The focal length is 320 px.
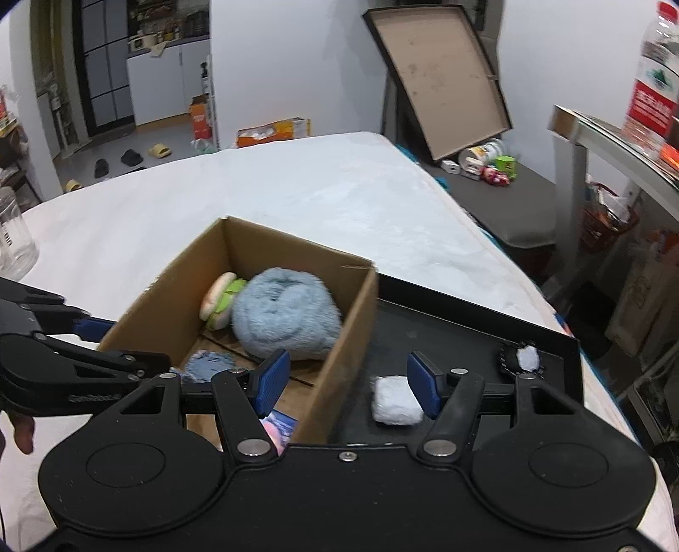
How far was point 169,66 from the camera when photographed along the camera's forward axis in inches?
70.83

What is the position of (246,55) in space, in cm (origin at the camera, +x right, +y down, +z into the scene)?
(-47.4, -104.6, 115.5)

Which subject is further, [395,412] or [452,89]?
[452,89]

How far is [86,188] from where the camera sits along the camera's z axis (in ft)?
1.799

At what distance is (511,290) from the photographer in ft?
1.174

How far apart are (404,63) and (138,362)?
75.7 cm

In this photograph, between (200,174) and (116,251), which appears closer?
(116,251)

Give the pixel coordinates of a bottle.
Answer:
[649, 80]

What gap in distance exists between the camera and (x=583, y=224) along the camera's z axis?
470 millimetres

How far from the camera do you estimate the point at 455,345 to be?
308 millimetres

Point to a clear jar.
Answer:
(13, 237)

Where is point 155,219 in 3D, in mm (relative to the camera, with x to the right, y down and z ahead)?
(-321, -100, 452)

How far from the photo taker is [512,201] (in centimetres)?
61.9

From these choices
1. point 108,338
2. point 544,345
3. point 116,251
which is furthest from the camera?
point 116,251

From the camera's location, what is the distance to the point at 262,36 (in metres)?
1.109

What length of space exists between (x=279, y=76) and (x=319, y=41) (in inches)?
10.41

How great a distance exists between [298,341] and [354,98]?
1598 millimetres

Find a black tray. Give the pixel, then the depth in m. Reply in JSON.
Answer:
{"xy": [458, 335], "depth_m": 0.317}

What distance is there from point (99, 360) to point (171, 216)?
40.1cm

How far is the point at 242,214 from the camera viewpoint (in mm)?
461
